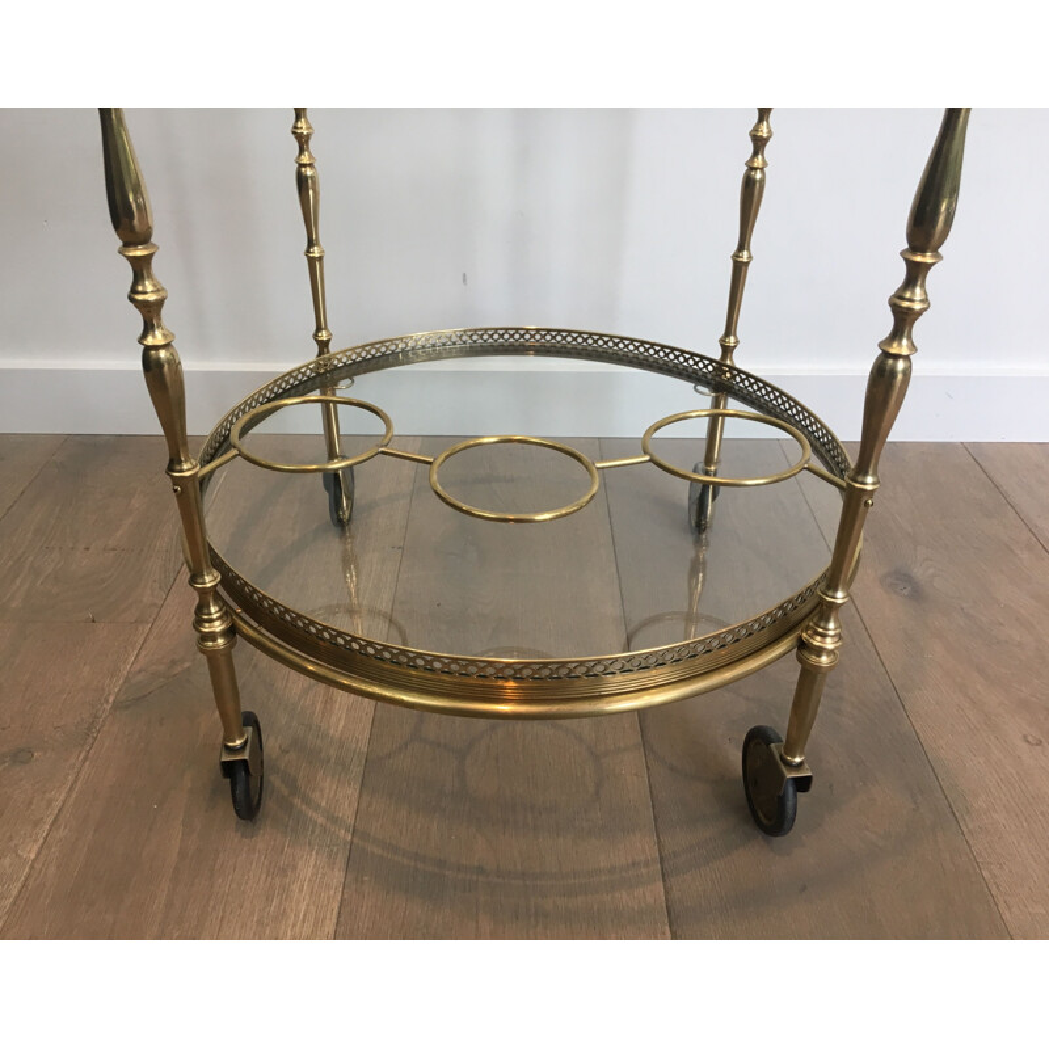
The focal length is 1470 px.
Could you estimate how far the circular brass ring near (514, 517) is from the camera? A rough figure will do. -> 87 cm, roughly.
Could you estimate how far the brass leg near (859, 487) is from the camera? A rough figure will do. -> 82 cm, roughly.
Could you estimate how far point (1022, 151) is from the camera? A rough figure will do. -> 126 cm, roughly.
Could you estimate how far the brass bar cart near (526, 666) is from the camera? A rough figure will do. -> 83 cm, roughly.
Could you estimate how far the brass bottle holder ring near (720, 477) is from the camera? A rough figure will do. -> 91 cm, roughly.
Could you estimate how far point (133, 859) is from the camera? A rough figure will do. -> 92 cm, roughly.
